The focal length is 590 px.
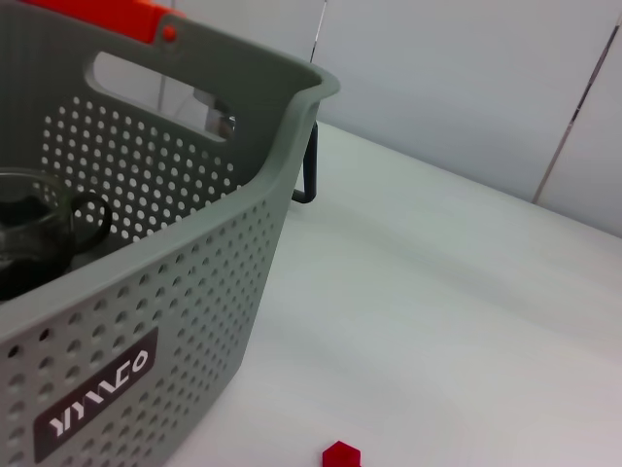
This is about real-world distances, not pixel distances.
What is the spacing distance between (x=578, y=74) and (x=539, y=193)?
0.167 m

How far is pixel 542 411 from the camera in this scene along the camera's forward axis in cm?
42.9

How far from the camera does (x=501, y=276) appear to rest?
60.8 cm

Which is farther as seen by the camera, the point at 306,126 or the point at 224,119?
the point at 224,119

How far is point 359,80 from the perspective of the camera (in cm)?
90.3

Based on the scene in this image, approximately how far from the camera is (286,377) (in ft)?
1.277

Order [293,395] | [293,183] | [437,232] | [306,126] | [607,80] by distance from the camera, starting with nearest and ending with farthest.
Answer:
[306,126]
[293,183]
[293,395]
[437,232]
[607,80]

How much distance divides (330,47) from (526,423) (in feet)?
2.148

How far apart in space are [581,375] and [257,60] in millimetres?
360

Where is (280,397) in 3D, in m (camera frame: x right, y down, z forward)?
(-0.015, 0.100, 0.372)

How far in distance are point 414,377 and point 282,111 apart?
21.3cm

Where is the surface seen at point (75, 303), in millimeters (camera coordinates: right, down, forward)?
(-61, 17, 159)

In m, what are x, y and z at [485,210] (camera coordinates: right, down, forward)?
(0.233, -0.035, 0.766)

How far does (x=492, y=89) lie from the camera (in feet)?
2.727

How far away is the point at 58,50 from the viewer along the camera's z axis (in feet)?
1.268

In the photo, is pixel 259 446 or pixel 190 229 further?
pixel 259 446

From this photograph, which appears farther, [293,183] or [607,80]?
[607,80]

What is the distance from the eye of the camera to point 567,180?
83.2 cm

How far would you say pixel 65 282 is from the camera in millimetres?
163

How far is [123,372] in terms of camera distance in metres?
0.214

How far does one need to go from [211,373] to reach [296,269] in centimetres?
21.1

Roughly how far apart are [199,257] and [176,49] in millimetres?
180

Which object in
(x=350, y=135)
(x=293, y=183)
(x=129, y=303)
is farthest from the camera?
(x=350, y=135)
